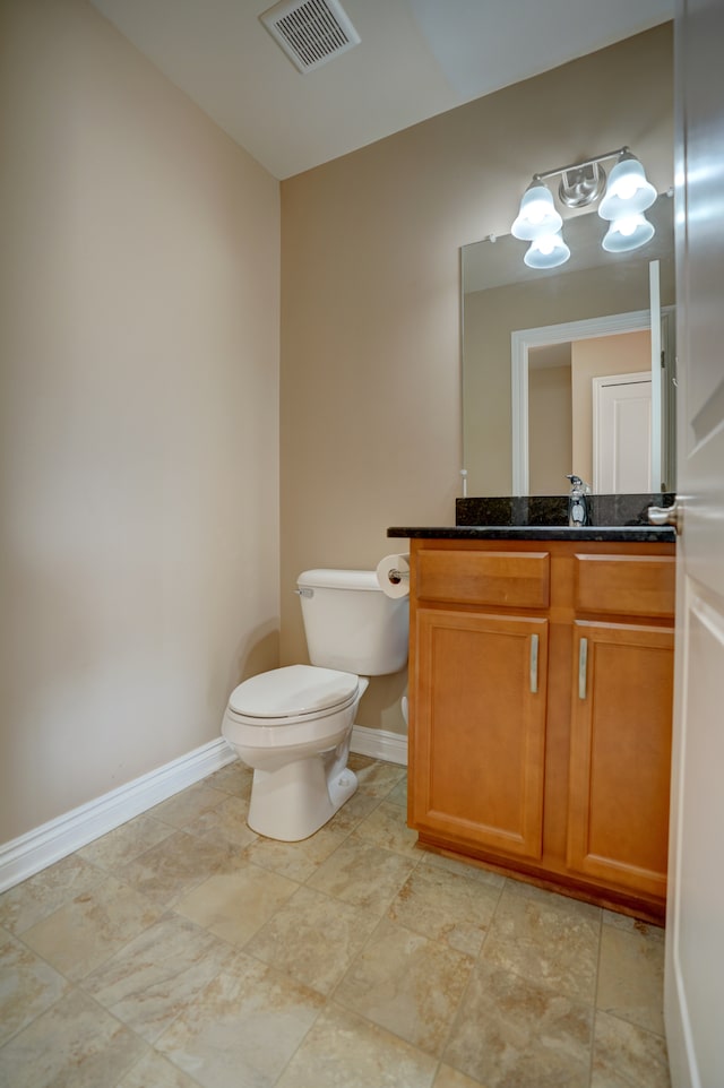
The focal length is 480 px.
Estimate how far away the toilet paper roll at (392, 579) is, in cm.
139.3
